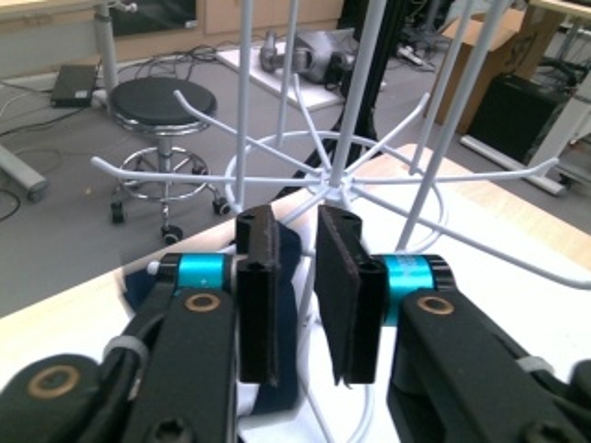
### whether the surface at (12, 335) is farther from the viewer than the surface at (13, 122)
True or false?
False

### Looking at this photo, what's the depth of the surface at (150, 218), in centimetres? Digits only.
138

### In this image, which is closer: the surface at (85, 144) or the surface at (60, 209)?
surface at (60, 209)

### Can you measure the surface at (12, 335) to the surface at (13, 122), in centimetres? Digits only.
180

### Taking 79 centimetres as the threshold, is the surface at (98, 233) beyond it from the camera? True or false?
True

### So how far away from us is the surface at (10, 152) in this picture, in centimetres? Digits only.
142

